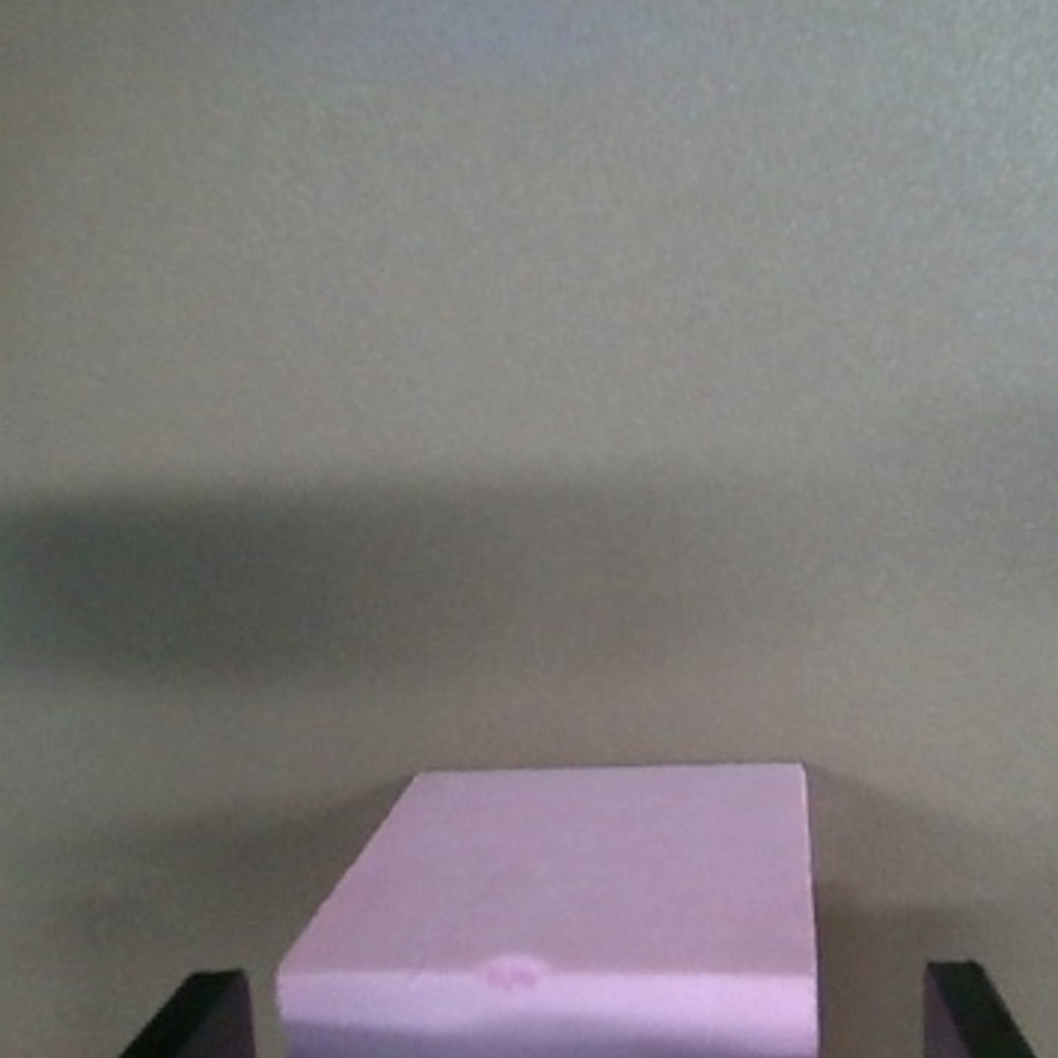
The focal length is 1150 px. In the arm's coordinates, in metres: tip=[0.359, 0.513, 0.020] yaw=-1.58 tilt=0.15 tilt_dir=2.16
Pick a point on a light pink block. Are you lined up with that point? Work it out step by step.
Light pink block: pixel (575, 1035)
Spot straight below the gripper: (594, 982)
Error right in the picture ≈ 0.007 m
Error up in the picture ≈ 0.020 m (measured parallel to the ground, though from here the point appears below the landing spot)
Picture right, in the arm's axes = (cos(yaw), sin(yaw)) = (cos(-1.58), sin(-1.58)) = (-0.009, -1.000)
Picture up, in the arm's axes = (-sin(yaw), cos(yaw)) = (1.000, -0.009)
Move = error right × picture right + error up × picture up = 0.007 × (-0.009, -1.000) + 0.020 × (1.000, -0.009) = (0.020, -0.007) m
Target = tip + move = (0.359, 0.513) + (0.020, -0.007) = (0.379, 0.506) m
Distance to move = √(0.020² + (-0.007)²) = 0.021 m
Lined up (within 0.02 m)? 0.021 ≥ 0.02, so no
